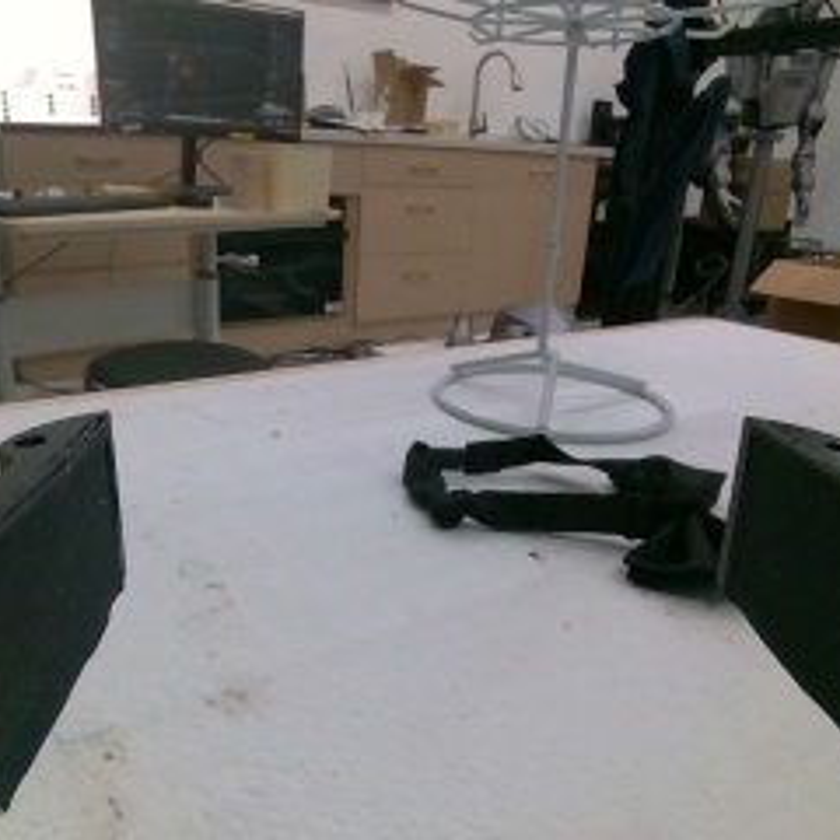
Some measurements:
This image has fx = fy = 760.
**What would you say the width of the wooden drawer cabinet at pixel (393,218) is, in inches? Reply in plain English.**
The true width of the wooden drawer cabinet at pixel (393,218) is 8.8 inches.

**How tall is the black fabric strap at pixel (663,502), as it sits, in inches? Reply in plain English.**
In this pose, the height of the black fabric strap at pixel (663,502) is 0.8 inches.

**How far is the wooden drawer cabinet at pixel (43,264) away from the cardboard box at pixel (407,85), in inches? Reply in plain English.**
In the real scene, the wooden drawer cabinet at pixel (43,264) and the cardboard box at pixel (407,85) are separated by 63.4 inches, point to point.

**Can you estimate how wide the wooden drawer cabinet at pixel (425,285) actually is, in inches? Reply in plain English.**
The wooden drawer cabinet at pixel (425,285) has a width of 9.3 inches.

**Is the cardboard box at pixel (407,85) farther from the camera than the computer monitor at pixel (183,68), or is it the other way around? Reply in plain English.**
Between the cardboard box at pixel (407,85) and the computer monitor at pixel (183,68), the one lying at greater depth is the cardboard box.

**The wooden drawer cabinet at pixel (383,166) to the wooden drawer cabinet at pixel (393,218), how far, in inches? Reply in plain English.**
Measured in 3D, the distance from the wooden drawer cabinet at pixel (383,166) to the wooden drawer cabinet at pixel (393,218) is 7.9 inches.

